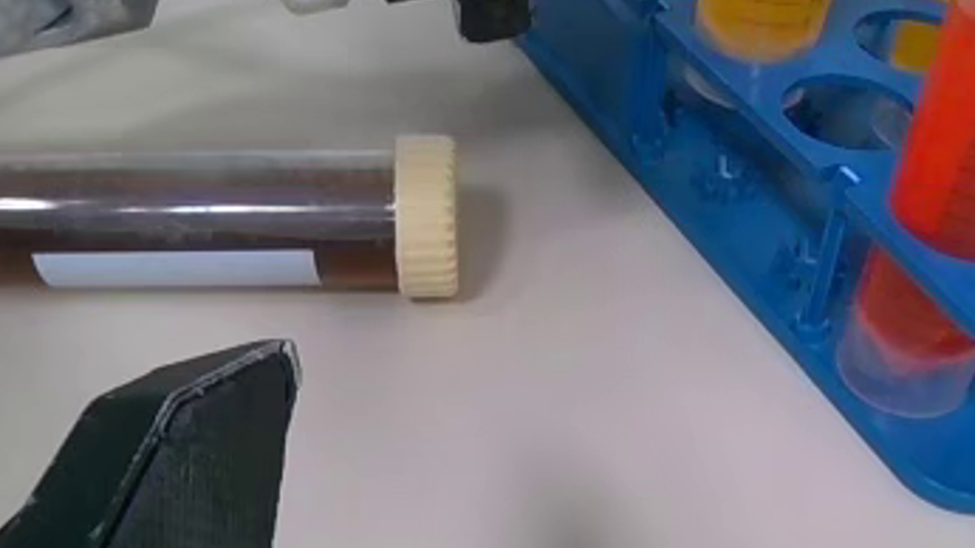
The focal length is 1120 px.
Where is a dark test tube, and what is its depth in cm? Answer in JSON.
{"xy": [193, 224], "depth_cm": 21.8}
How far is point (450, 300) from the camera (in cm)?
23.9
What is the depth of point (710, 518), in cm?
20.3
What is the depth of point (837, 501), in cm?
20.8
